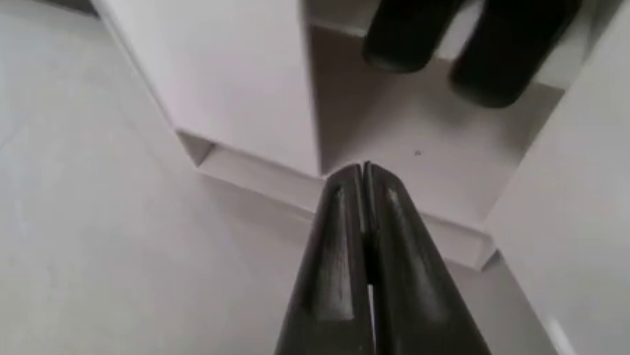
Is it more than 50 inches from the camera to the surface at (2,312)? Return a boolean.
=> false
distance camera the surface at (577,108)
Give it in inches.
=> About 16.8 inches.
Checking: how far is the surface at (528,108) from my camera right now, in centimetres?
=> Maybe 77.0 centimetres.
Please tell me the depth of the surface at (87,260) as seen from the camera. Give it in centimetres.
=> Around 87.7 centimetres.
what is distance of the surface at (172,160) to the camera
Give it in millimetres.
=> Its depth is about 971 millimetres.
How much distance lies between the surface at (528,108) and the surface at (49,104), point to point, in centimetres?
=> Around 101.2 centimetres.
